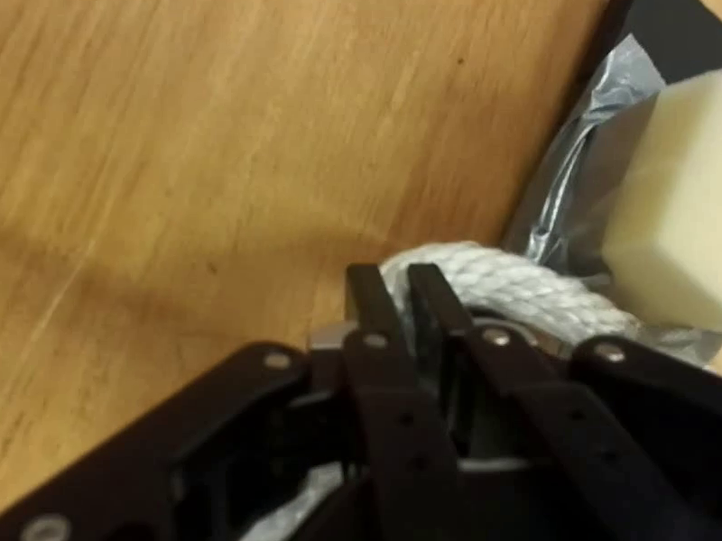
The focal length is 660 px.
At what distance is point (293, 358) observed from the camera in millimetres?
119

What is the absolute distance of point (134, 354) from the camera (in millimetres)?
171

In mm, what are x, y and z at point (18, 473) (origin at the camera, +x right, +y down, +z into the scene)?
(-84, 50, 155)

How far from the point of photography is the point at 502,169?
234 millimetres

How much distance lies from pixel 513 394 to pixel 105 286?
4.45 inches

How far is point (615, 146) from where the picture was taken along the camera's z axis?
0.717ft

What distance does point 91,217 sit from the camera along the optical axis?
17.1 cm

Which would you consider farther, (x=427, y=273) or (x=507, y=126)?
(x=507, y=126)

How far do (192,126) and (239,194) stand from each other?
0.91 inches

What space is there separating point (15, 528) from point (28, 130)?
0.399 feet

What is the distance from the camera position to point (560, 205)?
0.721 ft

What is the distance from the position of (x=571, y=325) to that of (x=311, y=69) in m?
0.11

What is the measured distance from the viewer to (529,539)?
8.2 centimetres

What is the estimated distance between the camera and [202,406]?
102 mm

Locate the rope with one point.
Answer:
(514, 281)

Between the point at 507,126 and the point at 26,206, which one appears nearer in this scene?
the point at 26,206

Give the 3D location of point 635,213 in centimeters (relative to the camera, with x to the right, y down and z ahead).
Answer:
(7.8, -1.6, 19.8)
